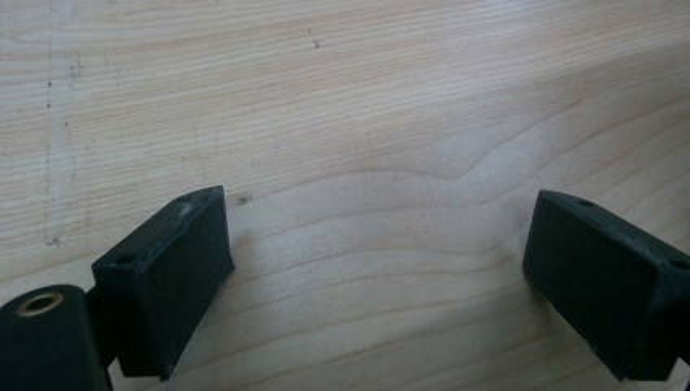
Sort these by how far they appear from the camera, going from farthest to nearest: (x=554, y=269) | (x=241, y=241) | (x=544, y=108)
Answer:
(x=544, y=108)
(x=241, y=241)
(x=554, y=269)

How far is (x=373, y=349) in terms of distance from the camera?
90 millimetres

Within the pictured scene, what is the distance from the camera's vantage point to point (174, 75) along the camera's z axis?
0.429 feet

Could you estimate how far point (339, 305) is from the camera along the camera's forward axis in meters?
0.095

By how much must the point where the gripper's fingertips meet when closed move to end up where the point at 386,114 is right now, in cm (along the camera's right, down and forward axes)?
(0.5, -3.5, 0.9)

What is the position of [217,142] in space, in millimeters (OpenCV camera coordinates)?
(-43, -18, 118)

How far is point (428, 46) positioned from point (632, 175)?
0.269 feet

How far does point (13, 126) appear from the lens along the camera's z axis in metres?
0.121

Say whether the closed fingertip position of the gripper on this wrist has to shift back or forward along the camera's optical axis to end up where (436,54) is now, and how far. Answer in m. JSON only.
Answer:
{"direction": "forward", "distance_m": 0.021}

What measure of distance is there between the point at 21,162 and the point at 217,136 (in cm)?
6.4

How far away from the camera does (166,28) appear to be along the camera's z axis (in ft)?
0.466

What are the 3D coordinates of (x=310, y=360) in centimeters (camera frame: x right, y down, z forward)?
(-0.9, 4.2, 8.9)

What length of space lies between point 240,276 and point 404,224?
0.162ft

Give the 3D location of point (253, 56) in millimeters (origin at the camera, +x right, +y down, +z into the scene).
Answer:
(-35, -53, 135)

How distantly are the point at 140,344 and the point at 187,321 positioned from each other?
0.011 meters

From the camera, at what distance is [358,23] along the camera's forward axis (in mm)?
142

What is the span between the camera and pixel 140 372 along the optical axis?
6.6cm

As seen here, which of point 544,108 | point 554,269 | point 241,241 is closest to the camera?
point 554,269

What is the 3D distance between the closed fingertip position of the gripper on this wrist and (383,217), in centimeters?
0.8

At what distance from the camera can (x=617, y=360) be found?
66 millimetres

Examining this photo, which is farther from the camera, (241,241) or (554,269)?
(241,241)

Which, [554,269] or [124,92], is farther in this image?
[124,92]

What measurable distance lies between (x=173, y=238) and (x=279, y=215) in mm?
41

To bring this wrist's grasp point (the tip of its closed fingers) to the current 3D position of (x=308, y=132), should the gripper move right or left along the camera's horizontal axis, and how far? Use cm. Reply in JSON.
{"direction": "left", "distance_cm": 2.2}

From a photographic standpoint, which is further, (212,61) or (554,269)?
(212,61)

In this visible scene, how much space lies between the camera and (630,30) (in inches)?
5.50
